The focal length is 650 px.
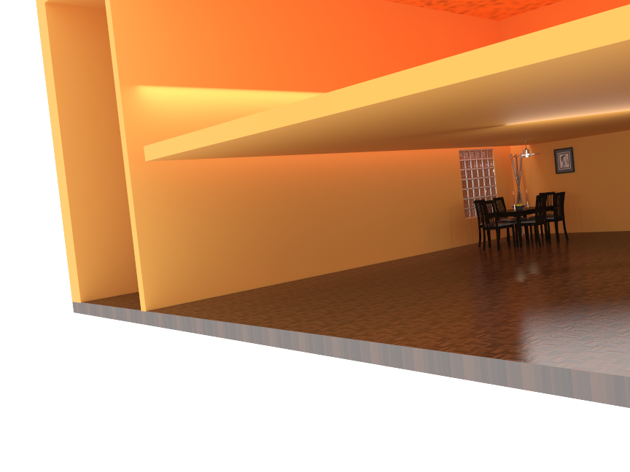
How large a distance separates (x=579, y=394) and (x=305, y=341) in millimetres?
2354

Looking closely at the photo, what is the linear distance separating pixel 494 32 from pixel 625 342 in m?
9.70

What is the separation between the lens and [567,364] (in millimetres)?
3720

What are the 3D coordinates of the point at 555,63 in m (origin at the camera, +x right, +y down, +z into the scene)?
(1.35, -0.97, 3.63)

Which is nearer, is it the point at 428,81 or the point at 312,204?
the point at 428,81

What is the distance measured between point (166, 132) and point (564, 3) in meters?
7.85

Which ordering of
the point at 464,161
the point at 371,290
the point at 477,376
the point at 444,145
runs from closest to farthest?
1. the point at 477,376
2. the point at 371,290
3. the point at 444,145
4. the point at 464,161

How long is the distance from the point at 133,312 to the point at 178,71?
302cm

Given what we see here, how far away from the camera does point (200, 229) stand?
809cm

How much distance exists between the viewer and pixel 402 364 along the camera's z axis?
181 inches

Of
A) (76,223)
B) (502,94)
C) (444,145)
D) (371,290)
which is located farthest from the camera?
(444,145)

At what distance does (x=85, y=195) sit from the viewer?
9.19 meters

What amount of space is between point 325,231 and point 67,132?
3.91 metres

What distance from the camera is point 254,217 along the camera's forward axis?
28.3ft

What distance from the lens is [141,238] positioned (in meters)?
7.57

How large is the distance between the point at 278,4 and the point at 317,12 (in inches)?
28.4

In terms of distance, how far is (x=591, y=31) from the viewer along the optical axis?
10.9 feet

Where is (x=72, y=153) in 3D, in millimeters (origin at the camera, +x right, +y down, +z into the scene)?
(-3416, -1166, 9082)

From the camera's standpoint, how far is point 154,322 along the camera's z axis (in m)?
7.44

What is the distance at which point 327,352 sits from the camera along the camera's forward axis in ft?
17.1

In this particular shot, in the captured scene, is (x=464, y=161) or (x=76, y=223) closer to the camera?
(x=76, y=223)

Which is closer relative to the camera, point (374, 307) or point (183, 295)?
point (374, 307)

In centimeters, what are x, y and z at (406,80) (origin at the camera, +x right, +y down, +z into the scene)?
(61, -103, 427)
